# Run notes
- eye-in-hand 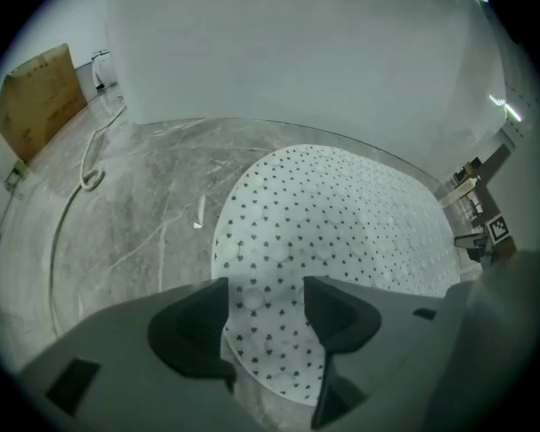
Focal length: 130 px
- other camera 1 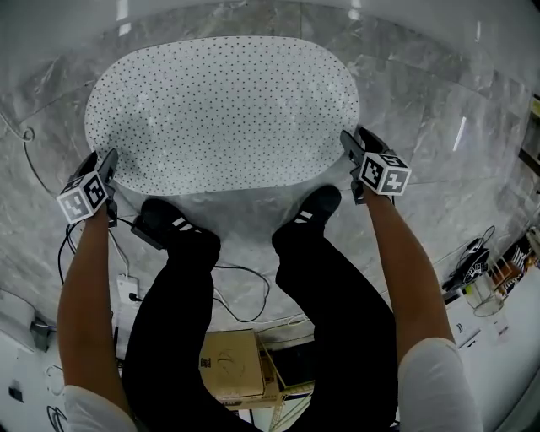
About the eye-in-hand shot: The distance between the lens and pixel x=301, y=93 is 7.9 inches.
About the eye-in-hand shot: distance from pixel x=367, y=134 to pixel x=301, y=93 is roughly 8.3 inches
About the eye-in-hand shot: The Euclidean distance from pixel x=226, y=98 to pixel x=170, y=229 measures 9.8 inches.
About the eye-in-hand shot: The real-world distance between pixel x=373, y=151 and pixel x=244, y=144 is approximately 12.9 inches.
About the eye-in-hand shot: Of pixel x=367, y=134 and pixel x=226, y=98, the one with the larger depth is pixel x=367, y=134.
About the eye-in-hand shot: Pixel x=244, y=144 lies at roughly 7.9 inches from the camera.
